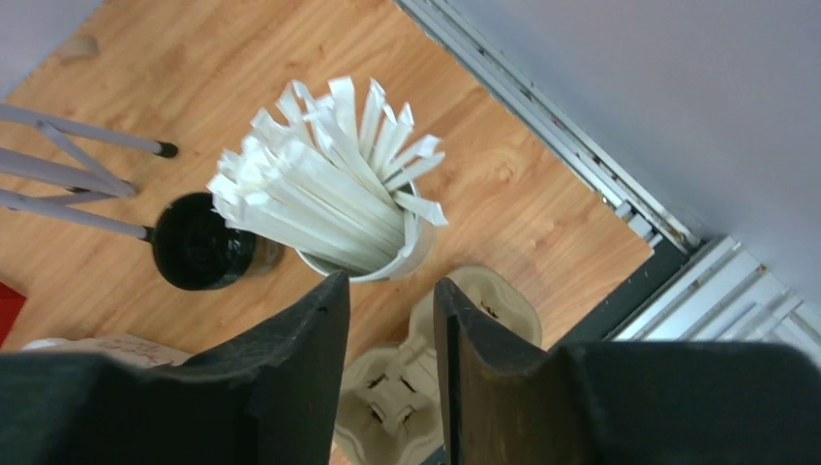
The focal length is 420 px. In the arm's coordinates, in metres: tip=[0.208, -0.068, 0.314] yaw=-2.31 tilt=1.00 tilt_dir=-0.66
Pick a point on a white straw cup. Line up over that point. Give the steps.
White straw cup: pixel (411, 256)
Spot straight below the gripper: (439, 278)
Offset right in the picture ≈ -0.014 m
Offset up in the picture ≈ 0.018 m
Picture right, in the arm's axes = (cos(yaw), sin(yaw)) = (cos(-2.31), sin(-2.31)) = (-0.674, -0.739)
Picture up, in the arm's axes = (-sin(yaw), cos(yaw)) = (0.739, -0.674)
Move = offset right × picture right + offset up × picture up = -0.014 × (-0.674, -0.739) + 0.018 × (0.739, -0.674) = (0.023, -0.002) m
New position = tip + move = (0.208, -0.068) + (0.023, -0.002) = (0.231, -0.070) m
Distance to move = √(0.023² + (-0.002)²) = 0.023 m
Already lined up (within 0.02 m)? 0.023 ≥ 0.02, so no
